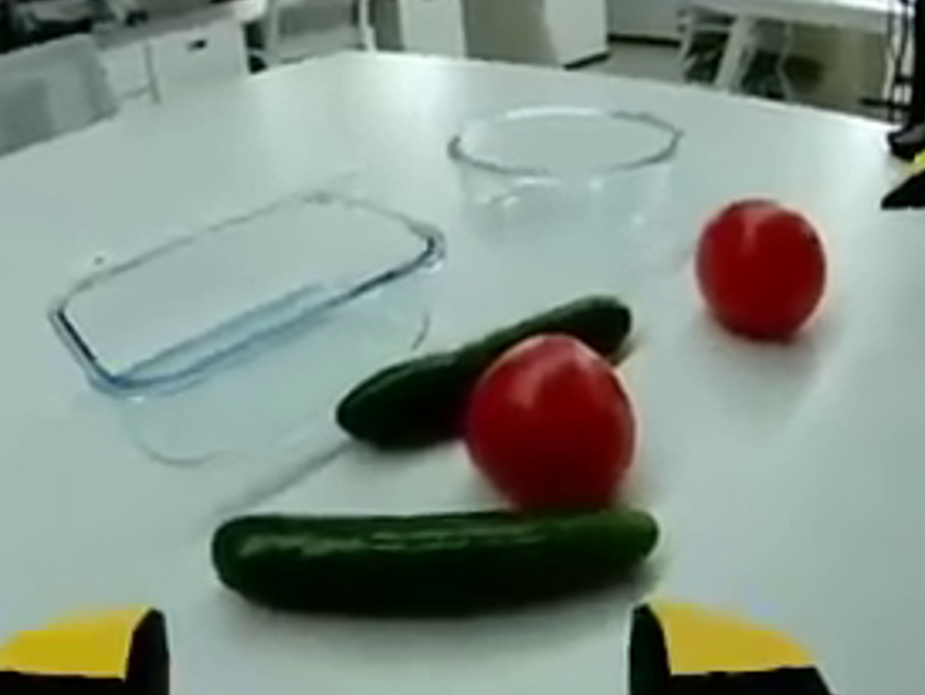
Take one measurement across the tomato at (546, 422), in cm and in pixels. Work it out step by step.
True span ~ 6.6 cm
Edges: (462, 422), (635, 422)
Apparent span = 635 - 462 = 173 px
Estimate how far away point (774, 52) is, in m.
2.15
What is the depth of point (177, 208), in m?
0.65
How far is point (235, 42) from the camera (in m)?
2.56
